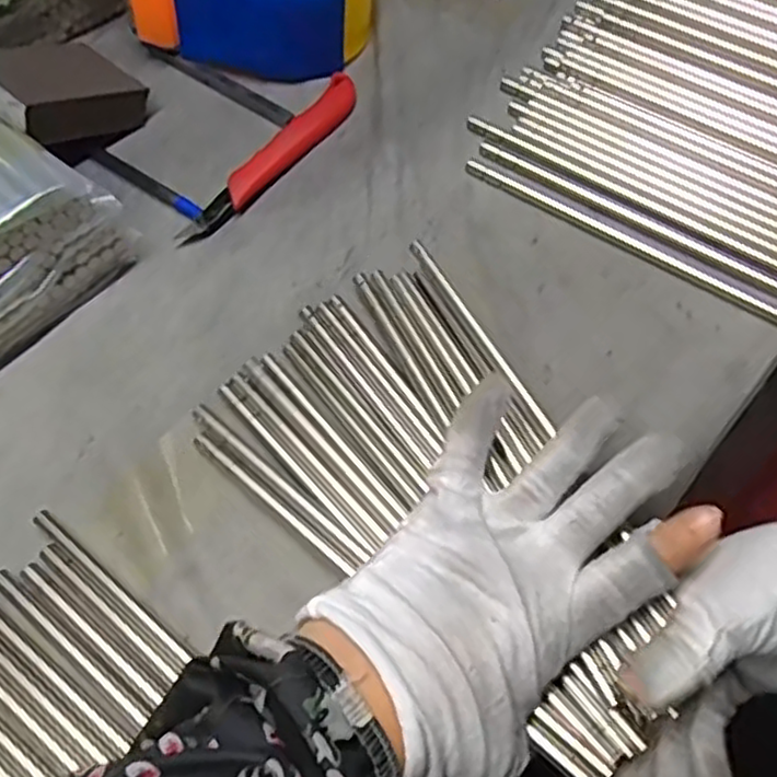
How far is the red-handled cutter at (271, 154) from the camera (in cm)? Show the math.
Opposite edges: (183, 245), (354, 83)
True size across the line of sight ≈ 13.8 cm
Size in pixels = √((354 - 183)² + (245 - 83)²) = 236 px
Focal length ≈ 750 px
Distance from the camera = focal length × true size / size in pixels = 750 × 13.8 / 236 = 43.9 cm
